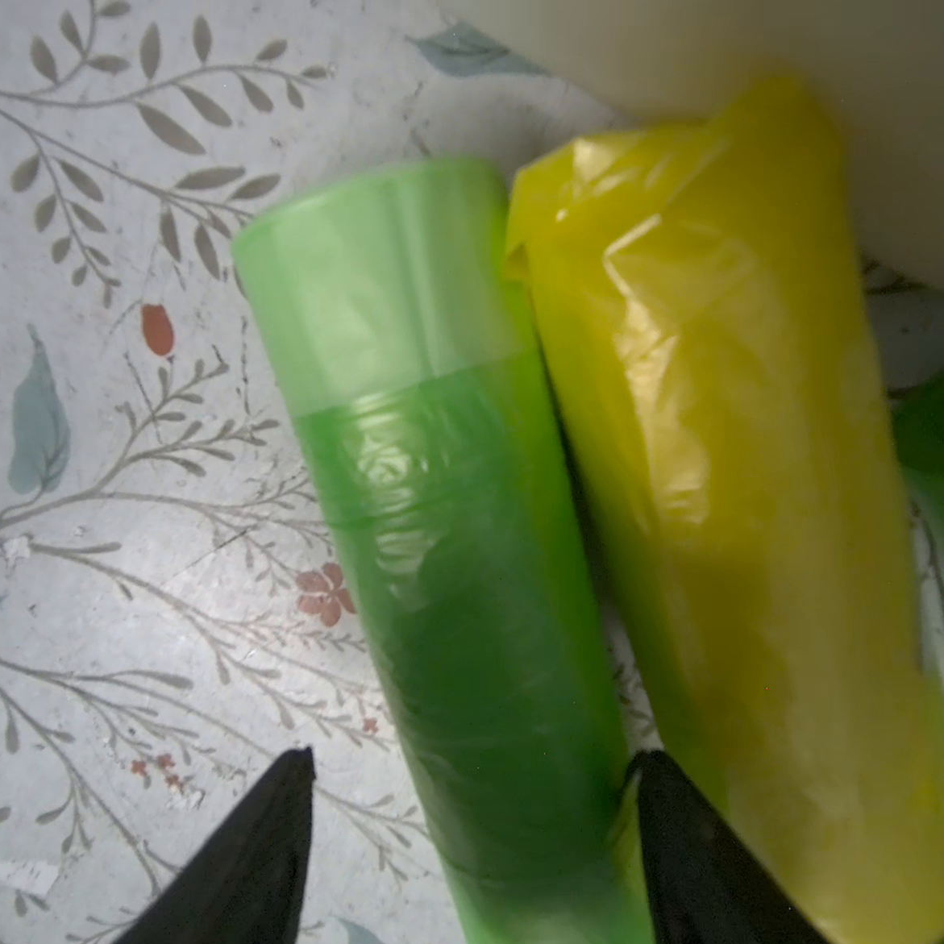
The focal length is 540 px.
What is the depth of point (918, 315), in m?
0.118
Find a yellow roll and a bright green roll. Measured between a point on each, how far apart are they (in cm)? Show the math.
Yellow roll: pixel (679, 243), depth: about 6.6 cm
Bright green roll: pixel (395, 324), depth: about 7.2 cm
Gap across the image: about 3.6 cm
Depth gap = 7.2 - 6.6 = 0.6 cm
Total distance = sqrt(gap across the image^2 + depth gap^2) = sqrt(3.6^2 + 0.6^2) = 3.6 cm
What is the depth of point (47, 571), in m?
0.119
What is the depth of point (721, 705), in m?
0.084
